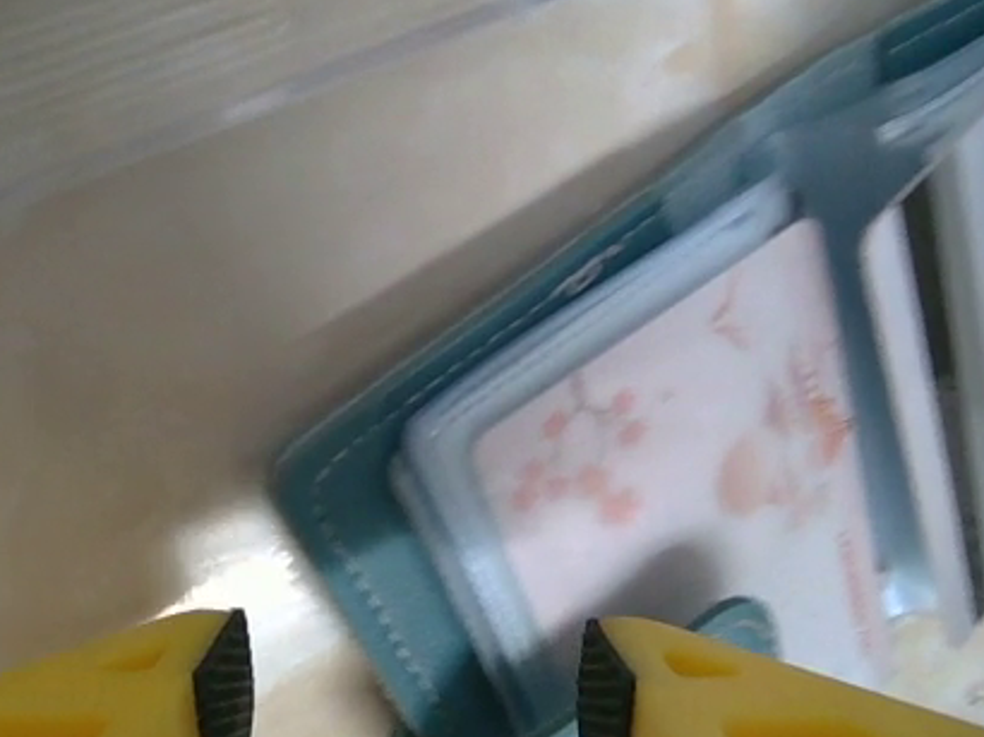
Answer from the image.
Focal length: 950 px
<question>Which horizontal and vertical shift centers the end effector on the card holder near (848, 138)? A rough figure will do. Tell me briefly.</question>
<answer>Go 0.05 m right and 0.04 m up.</answer>
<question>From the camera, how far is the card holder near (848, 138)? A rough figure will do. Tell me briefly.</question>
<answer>Depth: 0.11 m.</answer>
